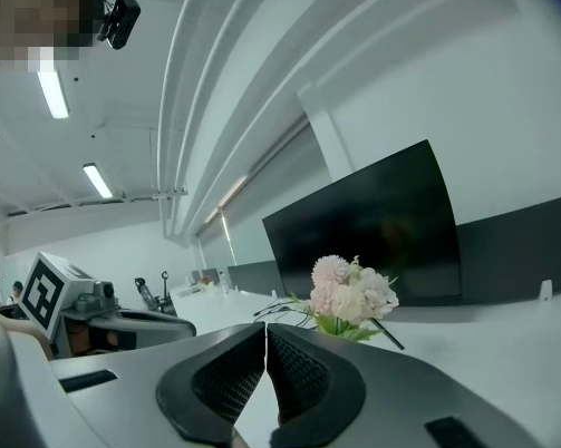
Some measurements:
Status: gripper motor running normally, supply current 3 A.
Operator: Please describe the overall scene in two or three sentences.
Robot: The view is of a bright indoor space with white walls, exposed pipes and strip lights on the ceiling. A bunch of pale pink and cream flowers stands in front of a large dark screen, while black gripper fingers with a textured surface extend into the foreground. On the left, there is a white box-like object bearing a black and white square marker, along with some other equipment.
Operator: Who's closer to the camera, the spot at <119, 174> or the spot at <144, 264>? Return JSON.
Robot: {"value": "spot at <119, 174>"}
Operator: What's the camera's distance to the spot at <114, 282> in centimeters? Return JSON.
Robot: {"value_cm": 227.0}
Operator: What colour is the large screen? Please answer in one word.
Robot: Black
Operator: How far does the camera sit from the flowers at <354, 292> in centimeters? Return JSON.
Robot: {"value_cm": 19.8}
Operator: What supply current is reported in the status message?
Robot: The reported supply current is 3 A.
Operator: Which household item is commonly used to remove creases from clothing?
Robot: An iron
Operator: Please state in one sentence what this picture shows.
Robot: The picture shows a wide-angle, tilted view of a white room, with two dark gripper fingers in the foreground and pale artificial-looking flowers in front of a large black screen.
